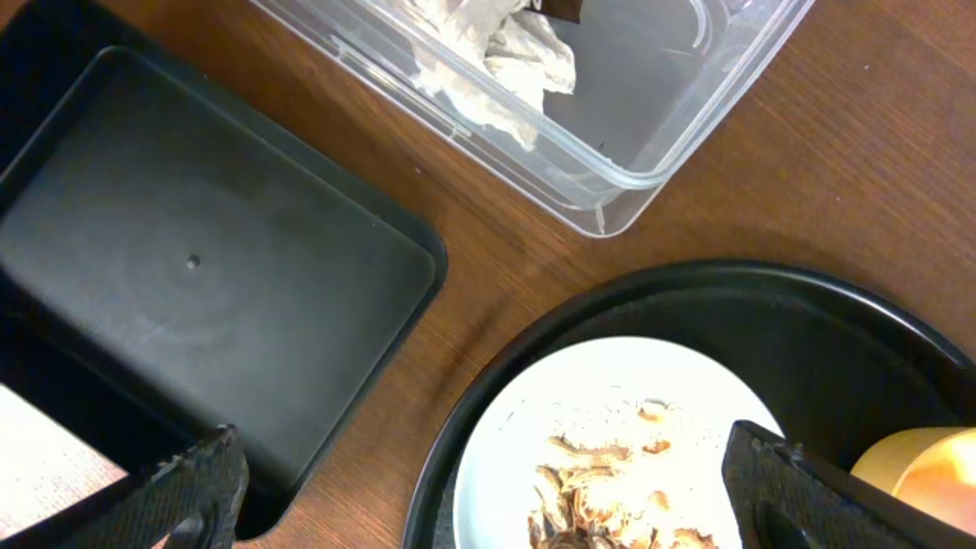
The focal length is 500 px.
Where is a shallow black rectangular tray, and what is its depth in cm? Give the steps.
Pixel: (221, 279)
Opposite edges: (53, 415), (254, 111)
Apparent size = sqrt((254 - 53)**2 + (415 - 111)**2) = 364 px
Real size ~ 19.5 cm
Distance from the camera = focal length * real size / apparent size = 500 * 19.5 / 364 = 26.8 cm
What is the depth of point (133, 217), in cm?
29.6
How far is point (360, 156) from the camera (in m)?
0.30
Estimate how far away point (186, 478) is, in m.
0.08
